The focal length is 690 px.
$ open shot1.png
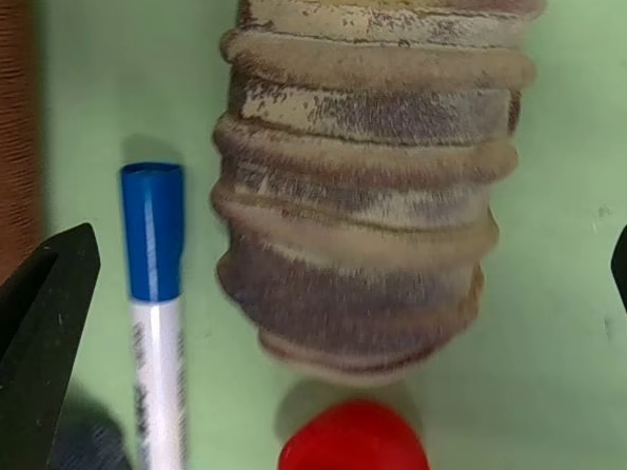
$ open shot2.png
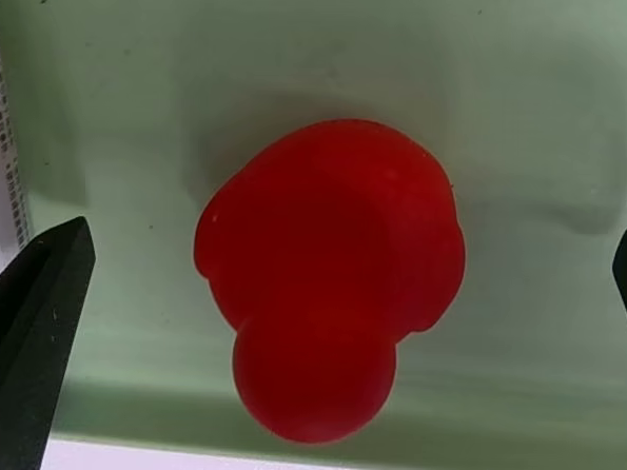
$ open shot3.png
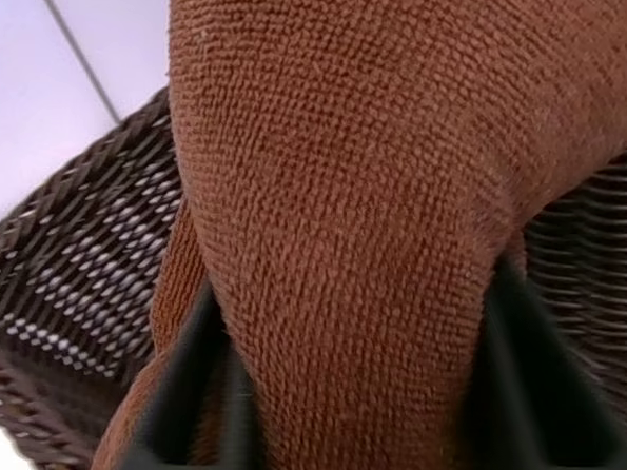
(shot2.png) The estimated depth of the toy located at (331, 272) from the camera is 10 cm.
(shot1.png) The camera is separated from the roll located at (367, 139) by 14 cm.
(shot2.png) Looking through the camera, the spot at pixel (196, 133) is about 13 cm away.
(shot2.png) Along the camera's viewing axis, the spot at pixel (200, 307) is 15 cm out.
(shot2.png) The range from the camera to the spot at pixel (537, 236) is 14 cm.
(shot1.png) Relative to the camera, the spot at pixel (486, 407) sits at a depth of 20 cm.
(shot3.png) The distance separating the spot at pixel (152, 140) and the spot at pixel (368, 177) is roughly 29 cm.
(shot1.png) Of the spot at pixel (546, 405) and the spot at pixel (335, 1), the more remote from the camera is the spot at pixel (546, 405).
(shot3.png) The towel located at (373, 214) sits 9 cm from the camera.
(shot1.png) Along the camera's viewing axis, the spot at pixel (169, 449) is 22 cm out.
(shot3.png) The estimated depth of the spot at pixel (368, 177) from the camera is 9 cm.
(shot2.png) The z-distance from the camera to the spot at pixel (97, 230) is 14 cm.
